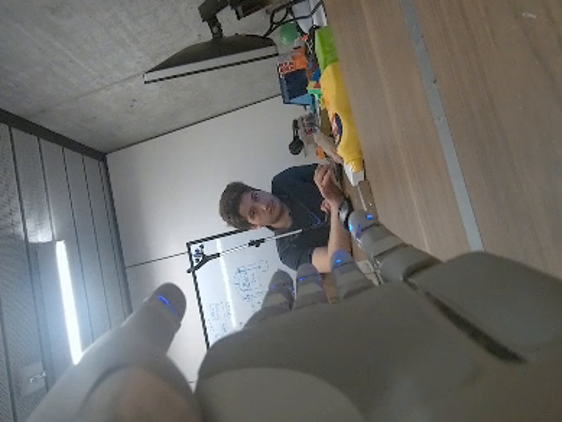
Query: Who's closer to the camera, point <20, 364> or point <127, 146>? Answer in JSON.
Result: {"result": "point <20, 364>"}
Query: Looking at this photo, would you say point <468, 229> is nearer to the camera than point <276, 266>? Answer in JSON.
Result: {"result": true}
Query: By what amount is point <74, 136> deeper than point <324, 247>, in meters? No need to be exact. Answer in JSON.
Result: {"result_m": 0.7}
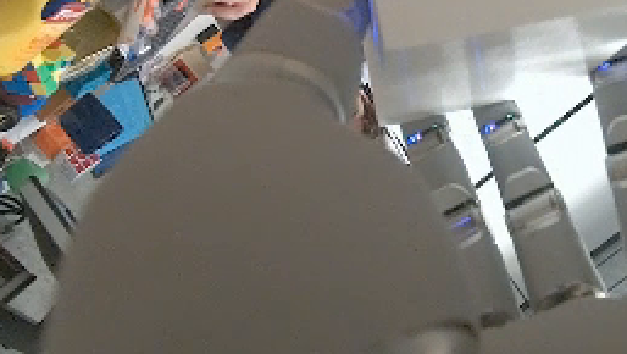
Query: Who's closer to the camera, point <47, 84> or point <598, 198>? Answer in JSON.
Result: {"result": "point <47, 84>"}
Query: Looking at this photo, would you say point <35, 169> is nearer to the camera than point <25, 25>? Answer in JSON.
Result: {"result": false}
